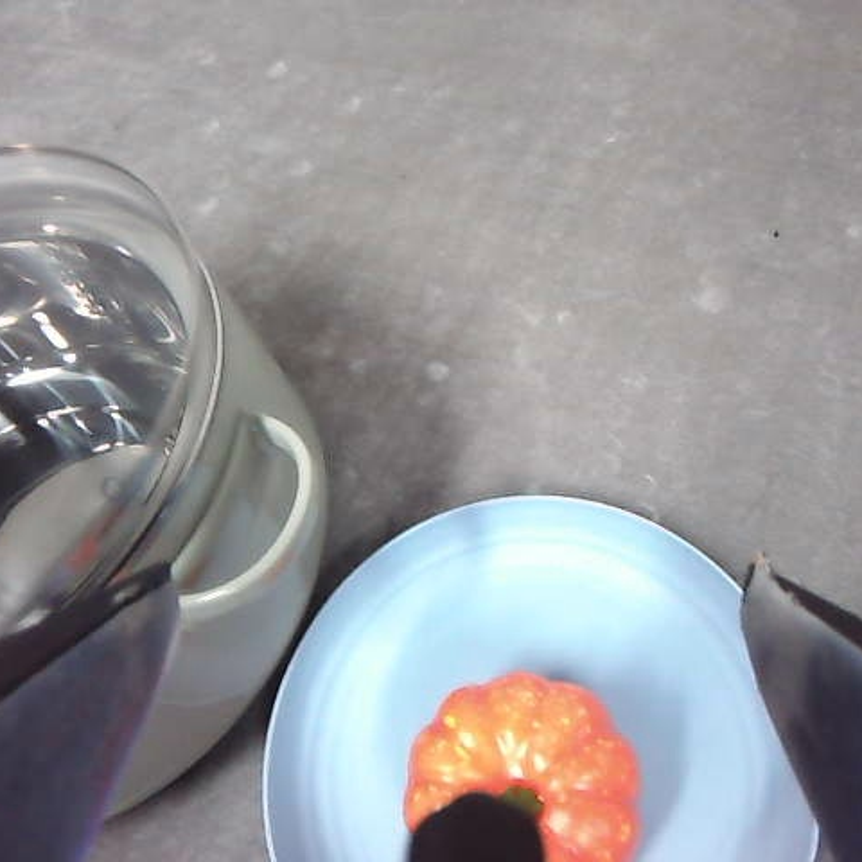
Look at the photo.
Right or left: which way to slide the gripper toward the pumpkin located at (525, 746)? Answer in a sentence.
In the photo, the pumpkin located at (525, 746) is found to the right of the gripper.
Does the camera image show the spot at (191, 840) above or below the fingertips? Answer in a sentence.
In the camera image, the spot at (191, 840) is below the fingertips.
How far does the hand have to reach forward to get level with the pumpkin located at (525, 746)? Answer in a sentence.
The forward distance from the fingertips along the gripper's pointing direction to the pumpkin located at (525, 746) is 0.092 metres.
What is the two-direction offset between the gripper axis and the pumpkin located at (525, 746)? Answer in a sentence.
The gripper should go 0.020 metres to the right and 0.118 metres down.
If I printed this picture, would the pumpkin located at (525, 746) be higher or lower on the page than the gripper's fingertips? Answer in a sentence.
In the picture, the pumpkin located at (525, 746) appears lower than the gripper's fingertips.
